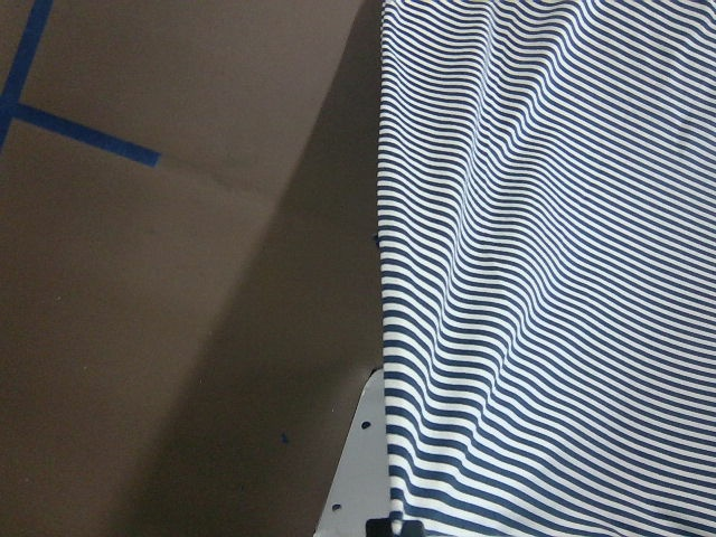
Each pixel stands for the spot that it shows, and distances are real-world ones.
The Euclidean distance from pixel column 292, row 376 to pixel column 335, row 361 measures 1.2 inches.
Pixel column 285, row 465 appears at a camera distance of 13.9 inches.
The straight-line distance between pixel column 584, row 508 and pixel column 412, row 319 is 4.9 inches.
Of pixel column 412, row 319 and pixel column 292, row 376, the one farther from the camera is pixel column 292, row 376.
